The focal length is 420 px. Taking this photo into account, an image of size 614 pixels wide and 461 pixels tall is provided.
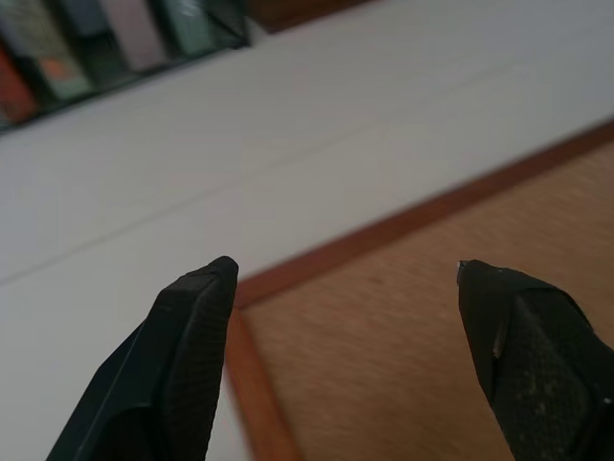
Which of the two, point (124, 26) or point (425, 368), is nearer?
point (425, 368)

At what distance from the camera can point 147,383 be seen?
60 millimetres

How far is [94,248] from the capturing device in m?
0.269

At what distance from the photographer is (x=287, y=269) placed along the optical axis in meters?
0.220

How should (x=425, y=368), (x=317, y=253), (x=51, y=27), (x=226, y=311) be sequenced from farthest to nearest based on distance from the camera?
(x=51, y=27)
(x=317, y=253)
(x=425, y=368)
(x=226, y=311)

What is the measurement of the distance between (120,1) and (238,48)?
117 millimetres

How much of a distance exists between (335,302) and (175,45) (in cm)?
37.0

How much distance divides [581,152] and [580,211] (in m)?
0.052

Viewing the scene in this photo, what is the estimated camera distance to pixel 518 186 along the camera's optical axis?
9.34 inches

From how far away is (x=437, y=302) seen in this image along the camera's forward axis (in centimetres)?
19.4

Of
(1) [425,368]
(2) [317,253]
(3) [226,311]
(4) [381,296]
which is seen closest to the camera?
(3) [226,311]

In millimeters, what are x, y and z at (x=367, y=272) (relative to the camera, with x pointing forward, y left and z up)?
(212, -30, -21)

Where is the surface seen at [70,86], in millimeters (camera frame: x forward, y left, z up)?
(416, 234, 143)

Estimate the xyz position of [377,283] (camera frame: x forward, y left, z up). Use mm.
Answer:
(207, -35, -26)

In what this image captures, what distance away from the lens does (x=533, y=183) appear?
0.238 metres

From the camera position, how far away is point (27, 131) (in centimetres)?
38.9

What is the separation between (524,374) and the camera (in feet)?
0.230

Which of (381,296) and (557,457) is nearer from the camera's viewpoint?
(557,457)

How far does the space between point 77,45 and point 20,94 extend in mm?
72

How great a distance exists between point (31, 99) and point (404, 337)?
0.414m

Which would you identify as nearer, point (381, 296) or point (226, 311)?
point (226, 311)

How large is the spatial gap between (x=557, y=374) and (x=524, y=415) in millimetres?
13

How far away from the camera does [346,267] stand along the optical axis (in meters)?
0.216
